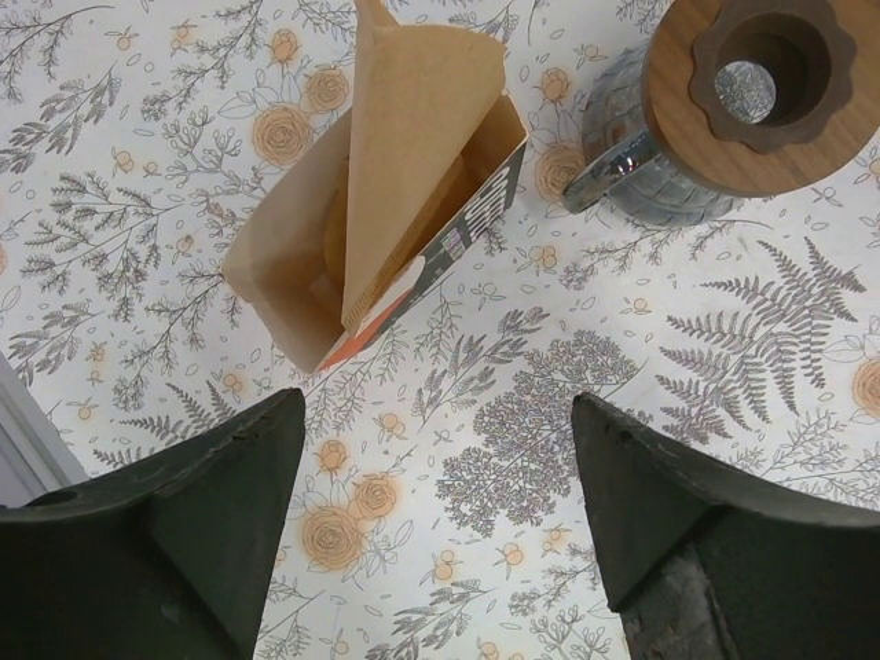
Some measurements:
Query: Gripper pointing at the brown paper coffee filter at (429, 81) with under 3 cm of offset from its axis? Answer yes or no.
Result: No
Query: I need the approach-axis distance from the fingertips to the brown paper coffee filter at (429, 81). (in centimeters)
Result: Approx. 6.4 cm.
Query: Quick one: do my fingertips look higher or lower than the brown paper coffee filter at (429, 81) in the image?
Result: Lower.
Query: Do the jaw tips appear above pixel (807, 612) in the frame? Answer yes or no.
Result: Yes.
